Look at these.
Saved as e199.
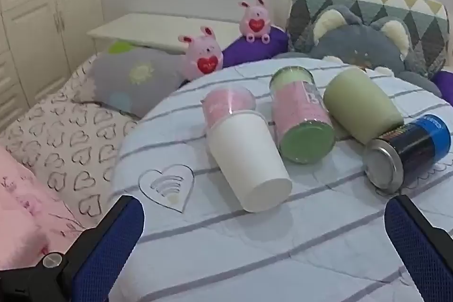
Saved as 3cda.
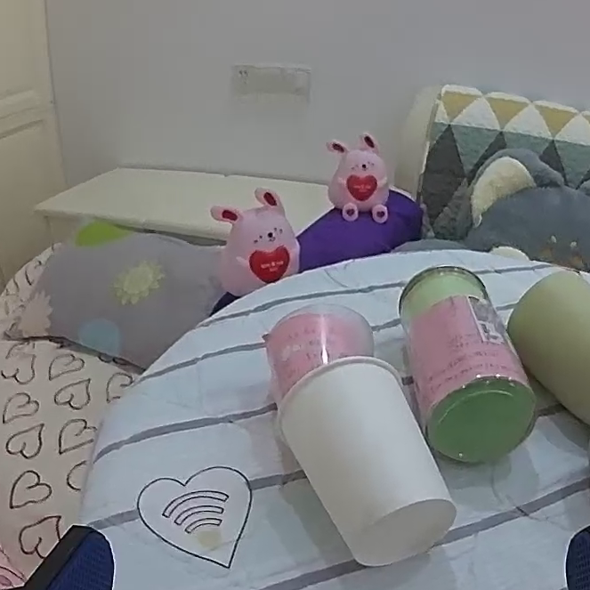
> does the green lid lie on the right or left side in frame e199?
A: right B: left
A
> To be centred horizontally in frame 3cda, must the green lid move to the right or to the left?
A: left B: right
A
